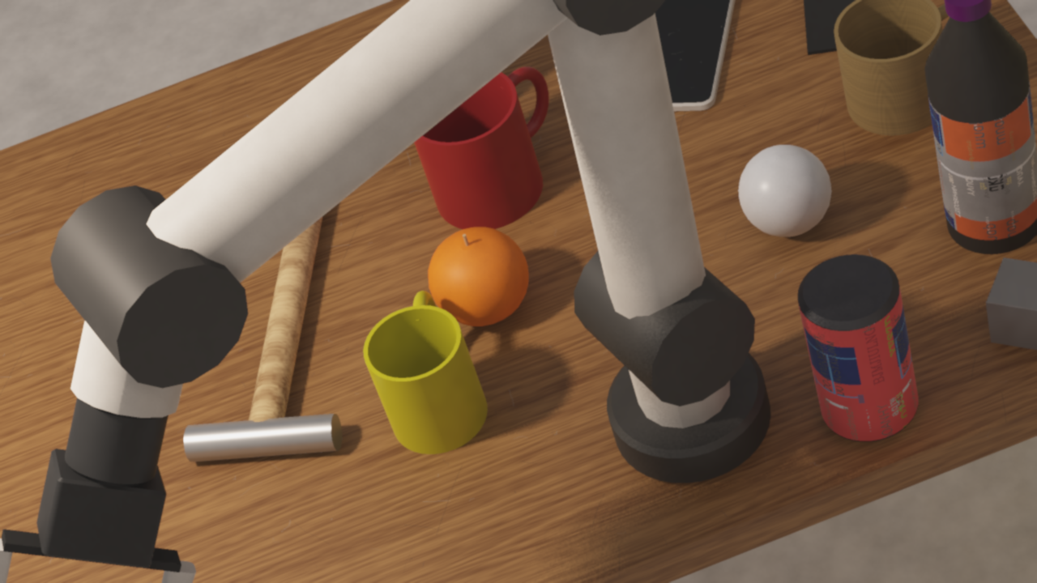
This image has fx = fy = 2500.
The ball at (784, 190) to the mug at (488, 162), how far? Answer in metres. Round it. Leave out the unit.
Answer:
0.2
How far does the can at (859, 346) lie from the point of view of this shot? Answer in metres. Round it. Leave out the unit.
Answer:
1.6
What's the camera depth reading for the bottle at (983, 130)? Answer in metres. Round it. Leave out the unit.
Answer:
1.7
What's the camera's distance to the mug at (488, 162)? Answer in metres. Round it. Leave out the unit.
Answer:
1.9
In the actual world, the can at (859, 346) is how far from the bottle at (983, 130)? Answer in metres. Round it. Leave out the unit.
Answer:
0.2
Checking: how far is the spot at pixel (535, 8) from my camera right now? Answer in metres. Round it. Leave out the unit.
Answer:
1.4
